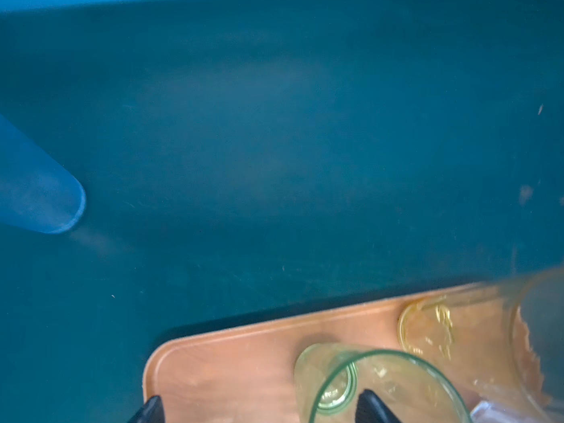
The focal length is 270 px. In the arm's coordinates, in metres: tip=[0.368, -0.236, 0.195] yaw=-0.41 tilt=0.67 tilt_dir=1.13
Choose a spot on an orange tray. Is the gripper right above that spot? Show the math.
Orange tray: at (219, 377)
Where the gripper would land: (252, 343)
Offset right in the image ≈ -0.032 m
Offset up in the image ≈ -0.029 m
Image right, in the arm's axes = (cos(yaw), sin(yaw)) = (cos(-0.41), sin(-0.41)) = (0.917, -0.399)
Image up, in the arm's axes = (-sin(yaw), cos(yaw)) = (0.399, 0.917)
Move = offset right * image right + offset up * image up = -0.032 * (0.917, -0.399) + (-0.029) * (0.399, 0.917) = (-0.041, -0.014) m
New position = tip + move = (0.368, -0.236) + (-0.041, -0.014) = (0.327, -0.250) m
Distance to move = sqrt((-0.041)^2 + (-0.014)^2) = 0.043 m
Lined up (within 0.02 m)? 0.043 >= 0.02, so no
